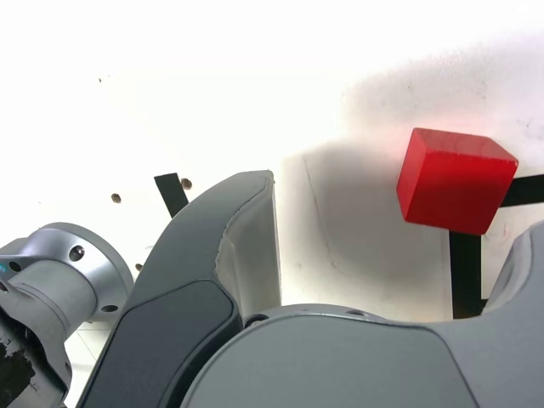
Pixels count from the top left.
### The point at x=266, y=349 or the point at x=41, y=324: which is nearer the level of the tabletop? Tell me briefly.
The point at x=41, y=324 is lower.

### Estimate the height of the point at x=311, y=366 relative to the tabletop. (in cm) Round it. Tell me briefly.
It's 16 centimeters up.

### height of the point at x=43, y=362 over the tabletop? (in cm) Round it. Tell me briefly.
Its height is 8 centimeters.

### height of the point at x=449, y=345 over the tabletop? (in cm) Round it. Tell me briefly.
Its height is 15 centimeters.

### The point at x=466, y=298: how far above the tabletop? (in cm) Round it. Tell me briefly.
Its height is 0 centimeters.

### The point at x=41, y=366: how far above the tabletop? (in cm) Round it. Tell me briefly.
Its height is 8 centimeters.

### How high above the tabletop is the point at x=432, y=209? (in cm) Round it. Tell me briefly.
Its height is 4 centimeters.

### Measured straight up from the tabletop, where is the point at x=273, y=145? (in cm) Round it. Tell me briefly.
Its height is 0 centimeters.

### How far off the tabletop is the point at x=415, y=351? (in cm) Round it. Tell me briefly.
It's 16 centimeters up.

